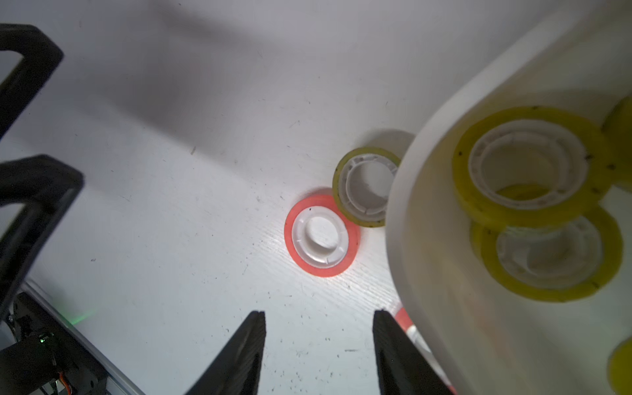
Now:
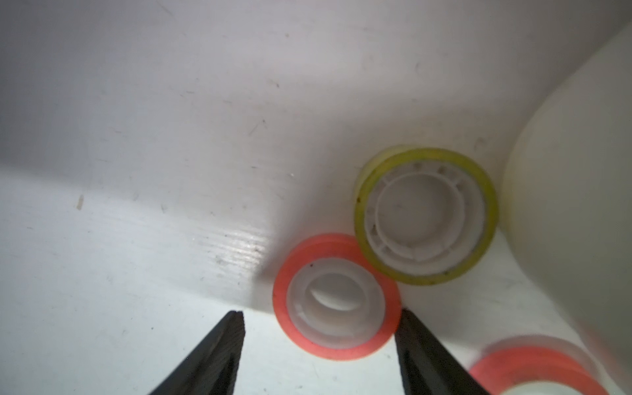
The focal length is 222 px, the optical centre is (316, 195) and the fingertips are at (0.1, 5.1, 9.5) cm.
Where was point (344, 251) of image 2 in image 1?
[328, 203]
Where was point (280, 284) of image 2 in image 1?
[290, 218]
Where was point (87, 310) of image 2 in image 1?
[180, 216]
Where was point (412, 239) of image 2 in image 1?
[367, 204]
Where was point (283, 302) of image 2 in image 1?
[289, 230]
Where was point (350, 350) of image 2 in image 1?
[324, 270]
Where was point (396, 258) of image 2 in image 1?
[354, 210]
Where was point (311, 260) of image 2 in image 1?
[310, 206]
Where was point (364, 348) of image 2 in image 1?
[332, 270]
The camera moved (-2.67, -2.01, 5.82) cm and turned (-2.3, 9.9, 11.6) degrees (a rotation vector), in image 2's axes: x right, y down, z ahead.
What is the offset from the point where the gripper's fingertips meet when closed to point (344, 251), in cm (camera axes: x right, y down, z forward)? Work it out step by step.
In image 1: (328, 203)
Lens distortion: small
With the camera's turn undone = (328, 203) rotated by (2.3, -9.9, -11.6) degrees = (290, 195)
Disparity in y = 195 - 251 = -56 px
Pixels from centre = 195 - 195 = 0 px
Depth = (focal length * move down - pixels from centre * move ahead) / disparity = (222 * (-2.01) - 0 * 5.82) / (-56) = (-446.22 - 0) / (-56) = -446.22 / (-56) = 8.0 cm
Right of the camera = (x - centre x) * depth / focal length = (344 - 316) * 8.0 / 222 = 1.0 cm
Down from the camera = (y - centre y) * depth / focal length = (251 - 195) * 8.0 / 222 = 2.0 cm
From the fingertips = (right, down, depth) - fingertips = (1.0, 2.0, 8.0) - (0.1, 5.1, 9.5) = (0.9, -3.1, -1.5) cm
Would closing now pinch that exact spot? no
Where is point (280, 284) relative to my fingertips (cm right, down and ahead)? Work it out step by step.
In image 1: (290, 218)
Lens distortion: small
With the camera's turn undone = (290, 218) rotated by (2.3, -9.9, -11.6) degrees = (255, 219)
Disparity in y = 219 - 284 = -65 px
Pixels from centre = 219 - 195 = 24 px
Depth = (focal length * move down - pixels from centre * move ahead) / disparity = (222 * (-2.01) - 24 * 5.82) / (-65) = (-446.22 - 139.68) / (-65) = -585.9 / (-65) = 9.0 cm
Right of the camera ~ -1.4 cm
Down from the camera ~ 3.4 cm
From the fingertips = (right, down, depth) - fingertips = (-1.4, 3.4, 9.0) - (0.1, 5.1, 9.5) = (-1.5, -1.7, -0.5) cm
Would closing now pinch that exact spot? maybe
